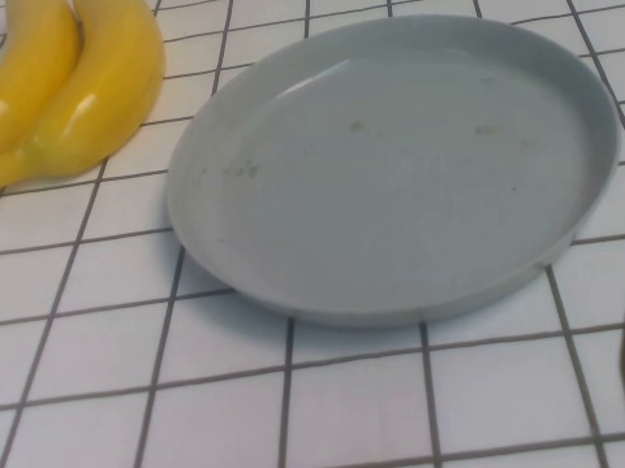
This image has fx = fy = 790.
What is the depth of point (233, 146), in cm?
38.3
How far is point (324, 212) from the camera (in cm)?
33.9
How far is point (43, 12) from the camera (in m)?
0.449
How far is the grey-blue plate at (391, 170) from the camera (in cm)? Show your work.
True span ≈ 19.1 cm
Edge pixels: (165, 193), (618, 150)
Apparent span = √((618 − 165)² + (193 − 150)²) = 455 px
Distance = focal length × true span / apparent span = 790 × 19.1 / 455 = 33.2 cm
